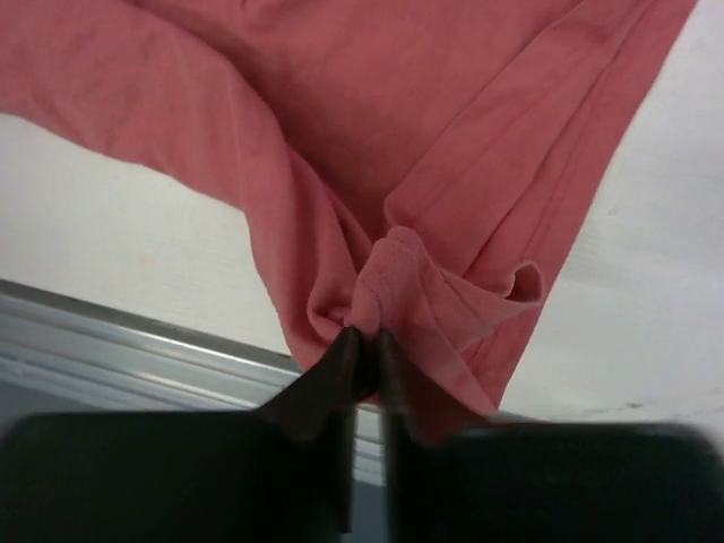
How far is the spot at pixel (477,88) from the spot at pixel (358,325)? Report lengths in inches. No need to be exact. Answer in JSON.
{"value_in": 5}

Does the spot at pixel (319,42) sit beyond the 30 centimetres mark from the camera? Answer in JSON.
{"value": false}

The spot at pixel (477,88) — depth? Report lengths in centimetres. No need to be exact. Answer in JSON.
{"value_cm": 21}

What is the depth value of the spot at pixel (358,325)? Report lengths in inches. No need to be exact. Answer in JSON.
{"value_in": 6}

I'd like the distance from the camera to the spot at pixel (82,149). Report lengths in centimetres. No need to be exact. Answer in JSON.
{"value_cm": 27}

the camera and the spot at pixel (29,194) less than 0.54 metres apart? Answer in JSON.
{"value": true}

